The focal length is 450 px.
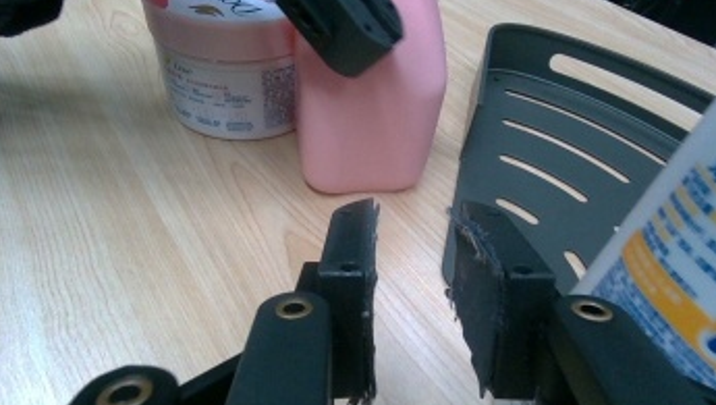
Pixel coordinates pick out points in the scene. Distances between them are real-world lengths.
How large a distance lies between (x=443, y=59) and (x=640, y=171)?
16.3 cm

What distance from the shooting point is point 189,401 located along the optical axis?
61 millimetres

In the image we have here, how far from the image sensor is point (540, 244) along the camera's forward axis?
0.740ft

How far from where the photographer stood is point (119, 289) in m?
0.188

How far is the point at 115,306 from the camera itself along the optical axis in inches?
7.18

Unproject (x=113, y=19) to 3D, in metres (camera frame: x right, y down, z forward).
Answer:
(-0.188, -0.140, 0.356)

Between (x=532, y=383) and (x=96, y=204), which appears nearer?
(x=532, y=383)

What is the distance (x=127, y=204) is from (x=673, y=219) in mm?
221

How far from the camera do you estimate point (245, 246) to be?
211mm

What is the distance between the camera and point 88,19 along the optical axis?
35.2 cm

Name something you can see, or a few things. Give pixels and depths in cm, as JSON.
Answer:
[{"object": "short round pink-and-white jar", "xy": [221, 65], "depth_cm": 22.9}, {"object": "smooth pink plastic bottle", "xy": [372, 104], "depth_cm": 20.5}]

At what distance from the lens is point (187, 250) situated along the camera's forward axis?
206mm

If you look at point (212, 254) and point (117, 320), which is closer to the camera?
point (117, 320)

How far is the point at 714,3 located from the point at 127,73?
210.2cm

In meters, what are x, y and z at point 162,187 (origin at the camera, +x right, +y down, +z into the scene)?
(-0.099, -0.007, 0.233)

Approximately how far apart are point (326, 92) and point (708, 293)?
0.160 metres

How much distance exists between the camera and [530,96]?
0.329 meters

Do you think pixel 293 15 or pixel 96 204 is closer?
pixel 293 15
